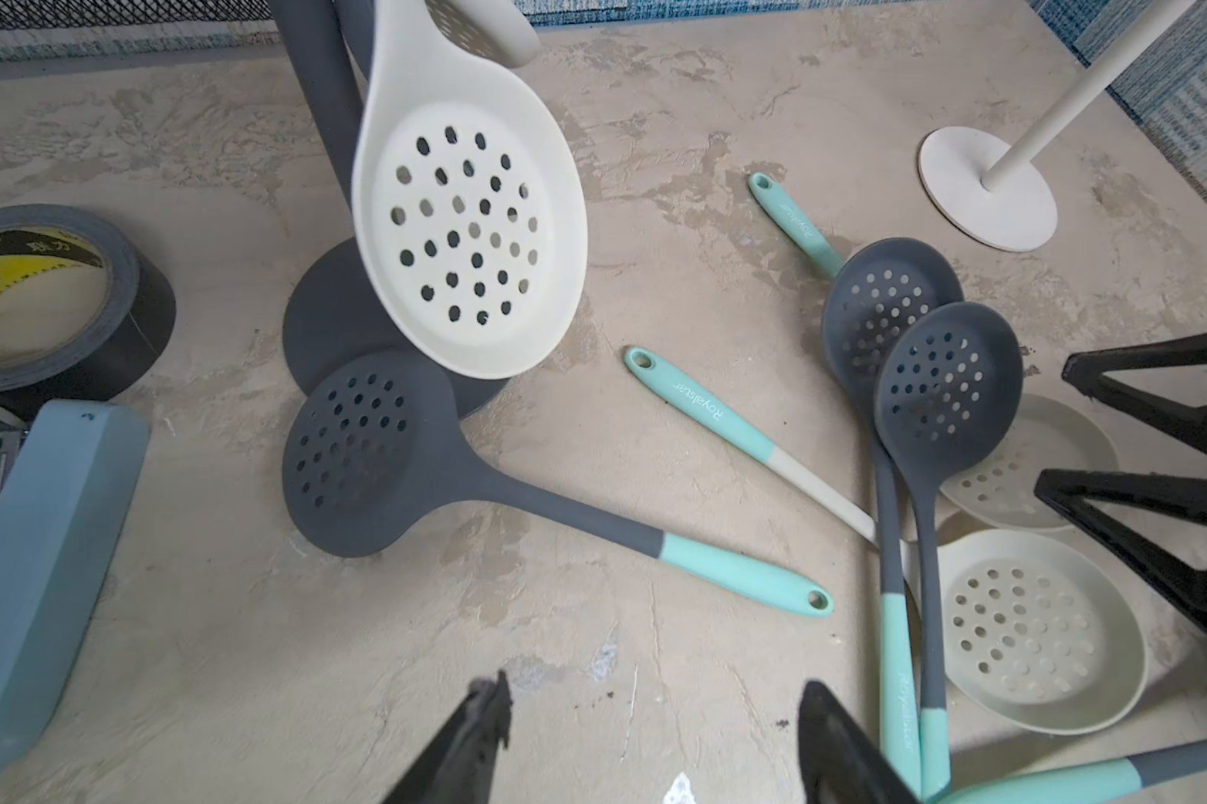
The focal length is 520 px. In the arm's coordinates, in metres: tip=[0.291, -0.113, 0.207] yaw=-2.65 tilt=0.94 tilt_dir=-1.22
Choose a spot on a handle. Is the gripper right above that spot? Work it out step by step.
Handle: pixel (777, 203)
Going straight down, the gripper lands at: (586, 691)
Error right in the image ≈ 0.134 m
Error up in the image ≈ 0.320 m
Image right, in the arm's axes = (cos(yaw), sin(yaw)) = (cos(-2.65), sin(-2.65)) = (-0.882, -0.472)
Image up, in the arm's axes = (-sin(yaw), cos(yaw)) = (0.472, -0.882)
Move = error right × image right + error up × image up = 0.134 × (-0.882, -0.472) + 0.320 × (0.472, -0.882) = (0.033, -0.345) m
Goal = tip + move = (0.291, -0.113) + (0.033, -0.345) = (0.324, -0.458) m
Length of the move = √(0.033² + (-0.345)²) = 0.347 m
Lined up (within 0.02 m)? 0.347 ≥ 0.02, so no
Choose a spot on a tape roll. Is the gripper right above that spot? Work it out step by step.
Tape roll: pixel (82, 251)
Going straight down, the gripper lands at: (586, 691)
Error right in the image ≈ -0.287 m
Error up in the image ≈ 0.205 m
Image right, in the arm's axes = (cos(yaw), sin(yaw)) = (cos(-2.65), sin(-2.65)) = (-0.882, -0.472)
Image up, in the arm's axes = (-sin(yaw), cos(yaw)) = (0.472, -0.882)
Move = error right × image right + error up × image up = -0.287 × (-0.882, -0.472) + 0.205 × (0.472, -0.882) = (0.350, -0.045) m
Goal = tip + move = (0.291, -0.113) + (0.350, -0.045) = (0.641, -0.158) m
Length of the move = √(0.350² + (-0.045)²) = 0.353 m
Lined up (within 0.02 m)? 0.353 ≥ 0.02, so no
